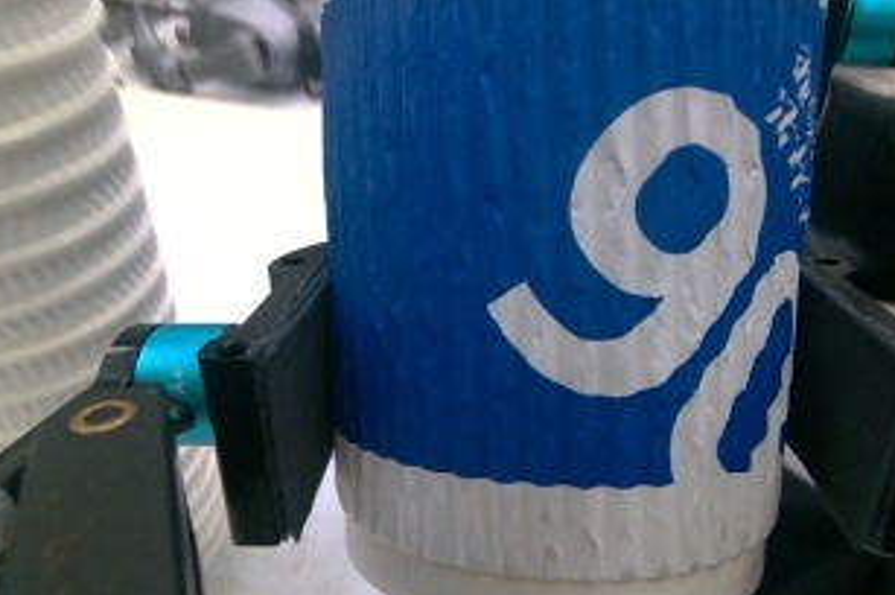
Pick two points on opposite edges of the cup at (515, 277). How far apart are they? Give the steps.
Physical size: about 6.1 cm
Endpoints: (330, 277), (797, 277)
Apparent size = 797 - 330 = 467 px
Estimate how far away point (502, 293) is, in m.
0.07
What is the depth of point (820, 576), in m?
0.34
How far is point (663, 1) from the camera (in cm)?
6.5
